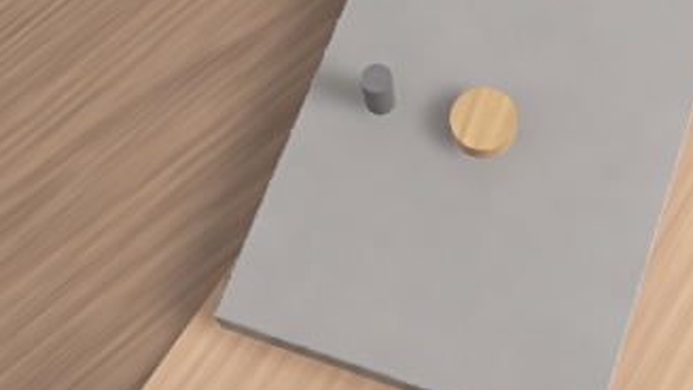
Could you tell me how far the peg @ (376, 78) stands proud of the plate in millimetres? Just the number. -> 15
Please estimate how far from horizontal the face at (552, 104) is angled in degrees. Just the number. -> 0
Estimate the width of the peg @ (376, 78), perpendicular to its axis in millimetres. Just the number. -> 8
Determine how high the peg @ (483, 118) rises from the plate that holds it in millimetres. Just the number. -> 6
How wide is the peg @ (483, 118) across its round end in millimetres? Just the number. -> 17
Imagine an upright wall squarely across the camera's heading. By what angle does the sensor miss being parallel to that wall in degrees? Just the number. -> 71
